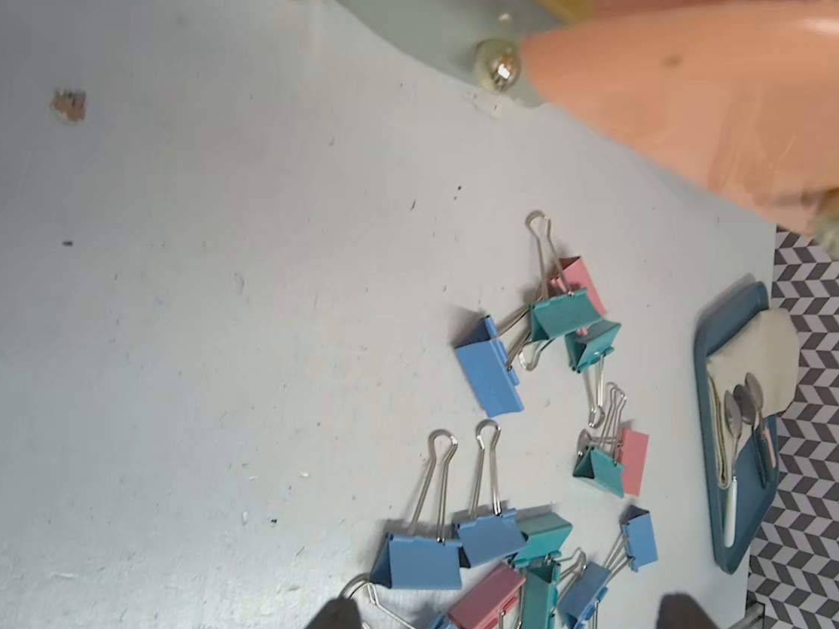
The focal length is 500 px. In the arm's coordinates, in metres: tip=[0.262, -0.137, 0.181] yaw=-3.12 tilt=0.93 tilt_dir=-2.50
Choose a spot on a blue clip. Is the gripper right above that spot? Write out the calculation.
Blue clip: pixel (479, 350)
Where the gripper would land: (188, 458)
Offset right in the image ≈ 0.151 m
Offset up in the image ≈ 0.037 m
Image right, in the arm's axes = (cos(yaw), sin(yaw)) = (cos(-3.12), sin(-3.12)) = (-1.000, -0.022)
Image up, in the arm's axes = (-sin(yaw), cos(yaw)) = (0.022, -1.000)
Move = offset right * image right + offset up * image up = 0.151 * (-1.000, -0.022) + 0.037 * (0.022, -1.000) = (-0.150, -0.040) m
Target = tip + move = (0.262, -0.137) + (-0.150, -0.040) = (0.112, -0.177) m
Distance to move = sqrt((-0.150)^2 + (-0.040)^2) = 0.155 m
Lined up (within 0.02 m)? 0.155 >= 0.02, so no
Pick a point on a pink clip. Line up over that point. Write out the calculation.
Pink clip: pixel (630, 441)
Where the gripper would land: (188, 458)
Offset right in the image ≈ 0.345 m
Offset up in the image ≈ -0.044 m, ignoring height (the point only appears above the landing spot because of the viewpoint)
Image right, in the arm's axes = (cos(yaw), sin(yaw)) = (cos(-3.12), sin(-3.12)) = (-1.000, -0.022)
Image up, in the arm's axes = (-sin(yaw), cos(yaw)) = (0.022, -1.000)
Move = offset right * image right + offset up * image up = 0.345 * (-1.000, -0.022) + (-0.044) * (0.022, -1.000) = (-0.346, 0.036) m
Target = tip + move = (0.262, -0.137) + (-0.346, 0.036) = (-0.084, -0.101) m
Distance to move = sqrt((-0.346)^2 + 0.036^2) = 0.348 m
Already lined up (within 0.02 m)? 0.348 >= 0.02, so no
